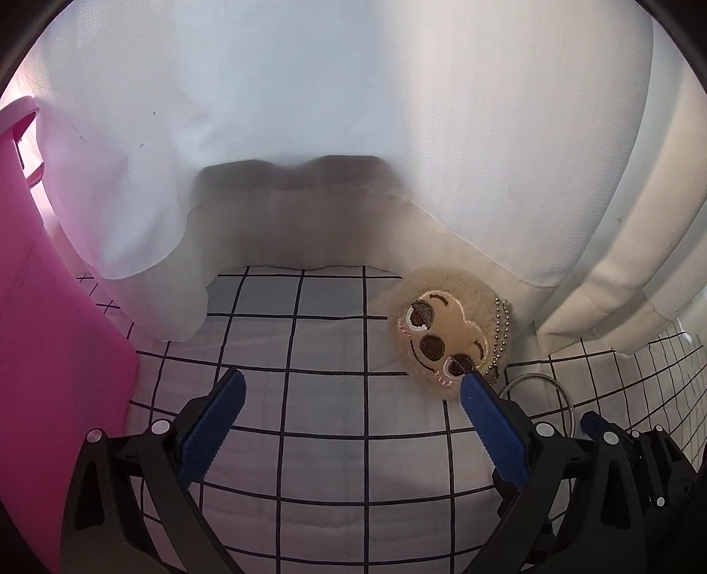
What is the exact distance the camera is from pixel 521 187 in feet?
0.27

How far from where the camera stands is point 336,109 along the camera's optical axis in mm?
122

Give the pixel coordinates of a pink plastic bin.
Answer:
[48,361]

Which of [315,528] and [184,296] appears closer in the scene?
[315,528]

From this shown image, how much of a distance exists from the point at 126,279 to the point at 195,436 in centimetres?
11.0

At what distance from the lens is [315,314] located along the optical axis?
185 millimetres

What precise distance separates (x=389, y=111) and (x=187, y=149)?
12.0 centimetres

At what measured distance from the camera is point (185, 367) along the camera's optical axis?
0.511 feet

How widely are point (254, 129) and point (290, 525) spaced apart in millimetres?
221

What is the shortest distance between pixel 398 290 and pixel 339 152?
8.6 centimetres

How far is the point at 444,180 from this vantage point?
11.4cm

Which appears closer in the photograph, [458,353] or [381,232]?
[458,353]

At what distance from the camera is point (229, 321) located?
17.9 cm

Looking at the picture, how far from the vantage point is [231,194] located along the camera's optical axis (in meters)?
0.16

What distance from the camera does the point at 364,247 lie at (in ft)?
0.65

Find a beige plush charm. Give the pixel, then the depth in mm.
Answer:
[446, 335], 128 mm

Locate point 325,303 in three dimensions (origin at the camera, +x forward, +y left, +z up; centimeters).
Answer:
(19.1, 1.9, -0.5)

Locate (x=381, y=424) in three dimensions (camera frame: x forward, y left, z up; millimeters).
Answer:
(142, -16, -73)

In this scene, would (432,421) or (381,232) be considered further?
(381,232)
